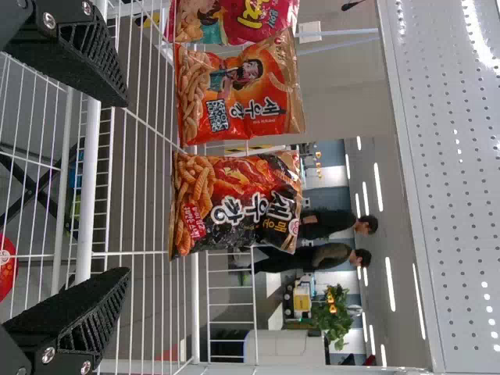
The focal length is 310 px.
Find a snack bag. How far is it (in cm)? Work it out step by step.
Location: (244, 97)
Edges: (177, 95), (298, 80)
Apparent size = sqrt((298 - 177)**2 + (95 - 80)**2) = 122 px
Actual size ~ 19.3 cm
Depth = focal length * actual size / apparent size = 310 * 19.3 / 122 = 49.0 cm
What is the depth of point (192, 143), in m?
0.502
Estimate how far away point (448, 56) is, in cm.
48.8
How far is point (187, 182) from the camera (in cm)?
44.1
